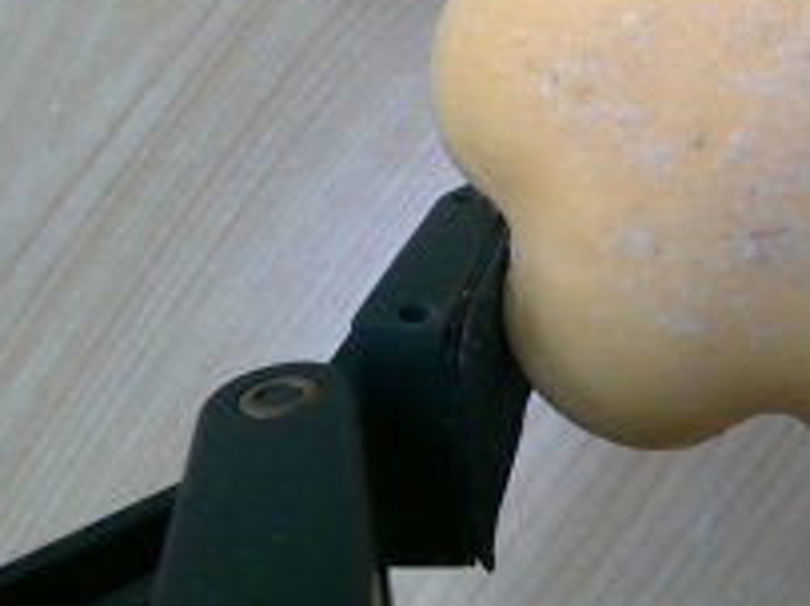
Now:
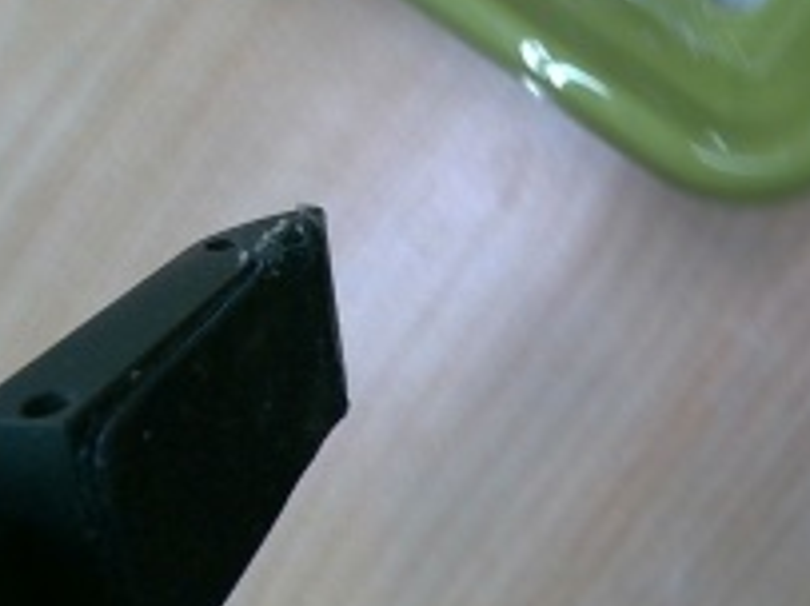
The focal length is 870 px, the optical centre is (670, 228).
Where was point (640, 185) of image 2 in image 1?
hidden
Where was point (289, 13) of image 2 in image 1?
[358, 11]
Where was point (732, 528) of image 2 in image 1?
[756, 474]
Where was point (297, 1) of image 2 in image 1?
[366, 1]
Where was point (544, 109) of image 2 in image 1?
hidden
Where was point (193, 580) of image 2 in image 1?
on the gripper
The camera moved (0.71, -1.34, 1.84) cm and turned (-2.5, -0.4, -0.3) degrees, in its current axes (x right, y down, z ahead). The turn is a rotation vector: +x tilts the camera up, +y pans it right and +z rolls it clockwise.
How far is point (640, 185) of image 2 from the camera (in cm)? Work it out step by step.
Match in image 1: hidden, so can't triangulate
Depth by eye ≈ 15.7 cm
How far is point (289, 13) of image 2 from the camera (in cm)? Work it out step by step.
Match in image 1: (358, 11)
Lens distortion: small
Without the rotation = (358, 11) rotated by (2.5, 0.4, 0.3) degrees = (362, -31)
Disparity in x = 362 − 289 = 73 px
Pixels from centre = 362 − 670 = -308 px
Depth = (focal length × move right − pixels from centre × move ahead) / disparity = (870 × 0.71 − (-308) × 1.84) / 73 = (617.7 − (-566.72)) / 73 = 1184.42 / 73 = 16.2 cm
